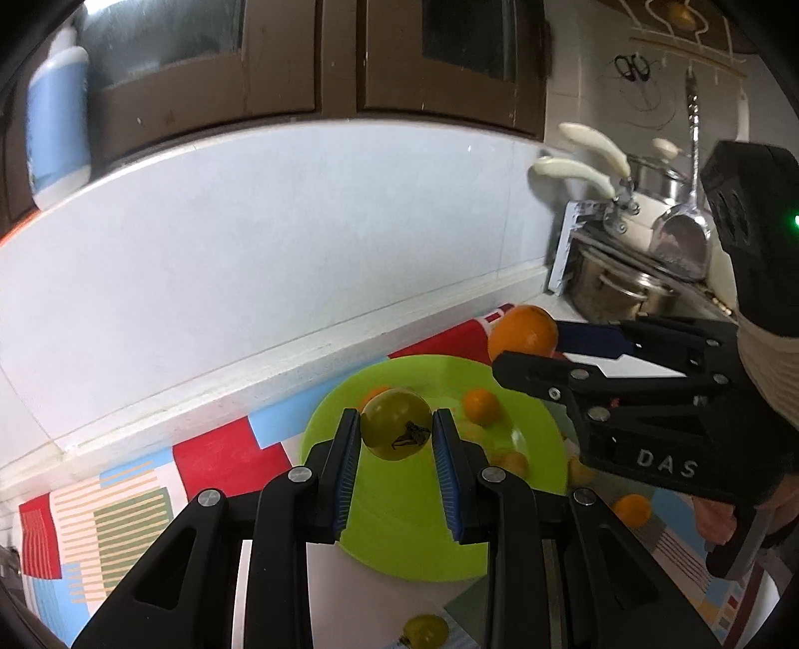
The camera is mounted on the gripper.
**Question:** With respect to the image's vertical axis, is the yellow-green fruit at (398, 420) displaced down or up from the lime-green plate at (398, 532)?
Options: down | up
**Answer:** up

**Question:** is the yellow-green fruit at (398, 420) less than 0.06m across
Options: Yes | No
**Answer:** Yes

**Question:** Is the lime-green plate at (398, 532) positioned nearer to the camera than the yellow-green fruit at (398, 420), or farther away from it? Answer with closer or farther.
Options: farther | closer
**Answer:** farther

